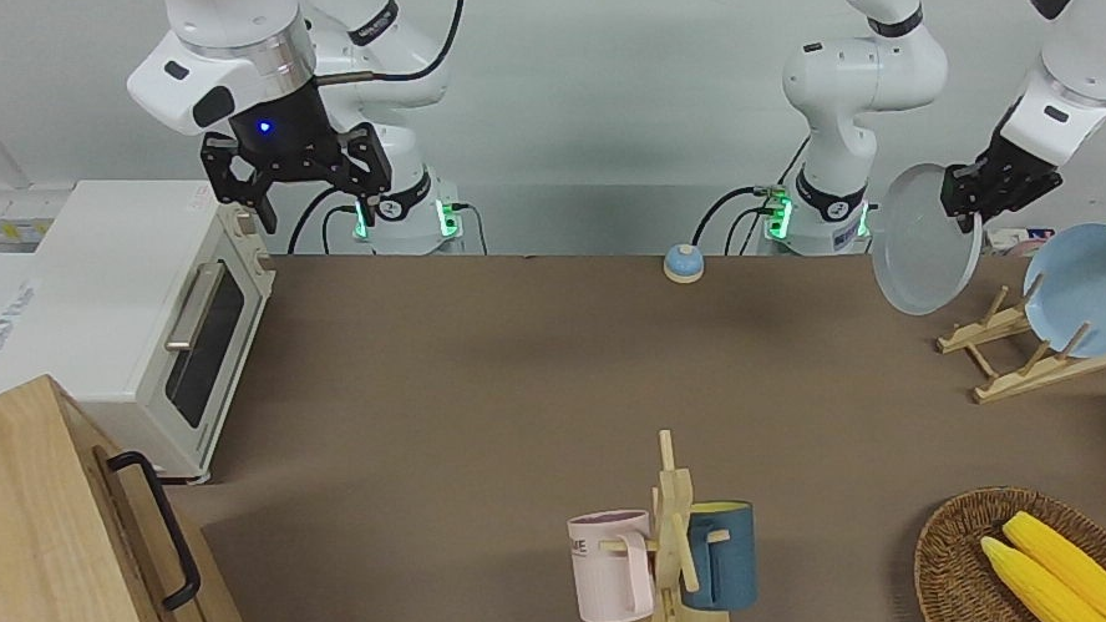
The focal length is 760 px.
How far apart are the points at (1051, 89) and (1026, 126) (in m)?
0.042
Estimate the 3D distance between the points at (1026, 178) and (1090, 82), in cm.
14.2
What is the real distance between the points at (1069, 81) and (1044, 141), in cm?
5.4
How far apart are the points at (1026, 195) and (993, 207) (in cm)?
3.5
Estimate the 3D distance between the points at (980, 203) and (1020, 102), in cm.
15.2
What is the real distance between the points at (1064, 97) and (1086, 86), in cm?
2.0
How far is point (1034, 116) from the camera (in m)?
0.693
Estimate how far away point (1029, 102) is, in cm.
69.8
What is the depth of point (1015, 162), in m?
0.768
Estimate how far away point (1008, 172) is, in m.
0.805
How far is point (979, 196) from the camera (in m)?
0.839
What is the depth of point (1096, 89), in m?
0.674
